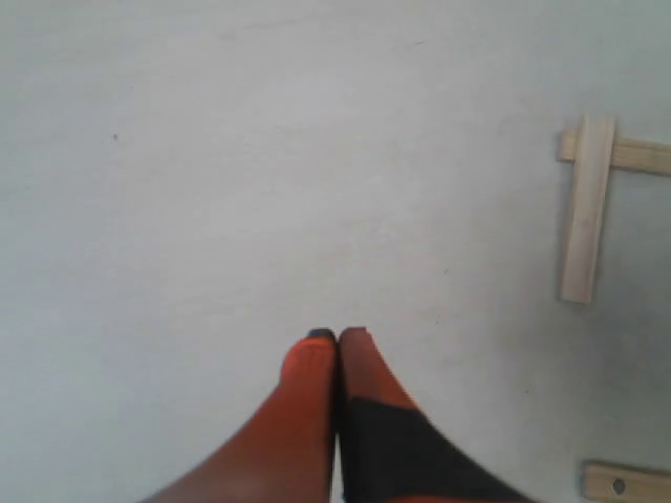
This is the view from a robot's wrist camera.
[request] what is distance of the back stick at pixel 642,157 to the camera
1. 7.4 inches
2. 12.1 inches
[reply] 2. 12.1 inches
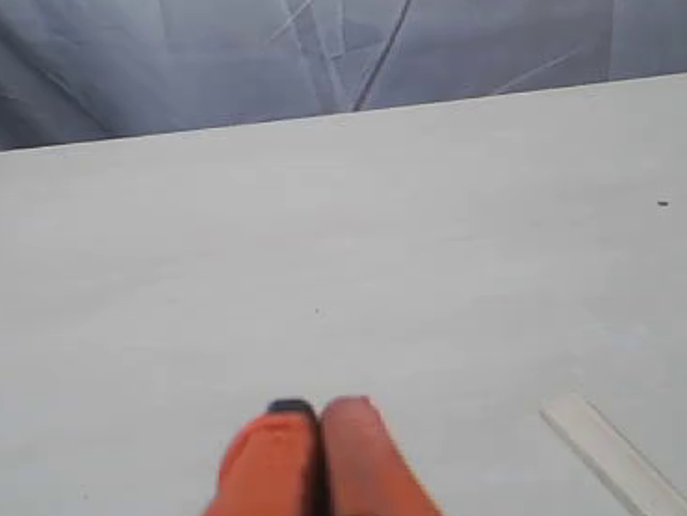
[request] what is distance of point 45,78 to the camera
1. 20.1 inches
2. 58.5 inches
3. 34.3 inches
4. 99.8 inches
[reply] 3. 34.3 inches
